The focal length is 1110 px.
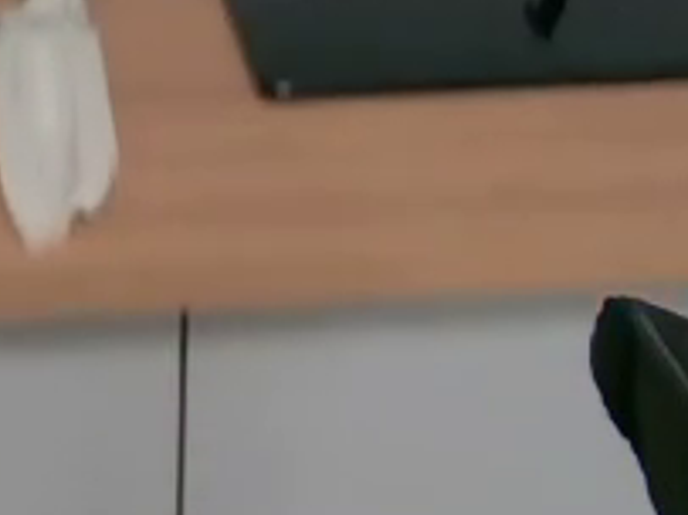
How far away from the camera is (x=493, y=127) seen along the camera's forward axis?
399 millimetres

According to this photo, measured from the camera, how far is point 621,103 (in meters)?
0.421

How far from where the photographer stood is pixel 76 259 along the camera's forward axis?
12.55 inches

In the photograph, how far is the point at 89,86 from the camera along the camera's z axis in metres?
0.364

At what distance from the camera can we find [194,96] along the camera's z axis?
39.1 centimetres

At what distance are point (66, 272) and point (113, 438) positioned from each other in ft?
0.316

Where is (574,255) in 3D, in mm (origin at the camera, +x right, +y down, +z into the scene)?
(68, 1, 363)

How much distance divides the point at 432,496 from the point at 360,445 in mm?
53

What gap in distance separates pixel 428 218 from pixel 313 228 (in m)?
0.036

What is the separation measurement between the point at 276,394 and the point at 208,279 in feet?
0.255

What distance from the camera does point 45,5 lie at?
40.0cm

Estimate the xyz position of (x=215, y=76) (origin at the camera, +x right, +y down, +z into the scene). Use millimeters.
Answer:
(-48, -65, 403)

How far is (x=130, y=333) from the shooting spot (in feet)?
1.159

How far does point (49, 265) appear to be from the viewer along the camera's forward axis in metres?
0.316

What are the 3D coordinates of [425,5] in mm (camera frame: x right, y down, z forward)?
(29, -98, 459)

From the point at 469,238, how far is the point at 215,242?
0.258 feet

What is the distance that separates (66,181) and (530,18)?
0.222m

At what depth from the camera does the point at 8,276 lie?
0.313 metres
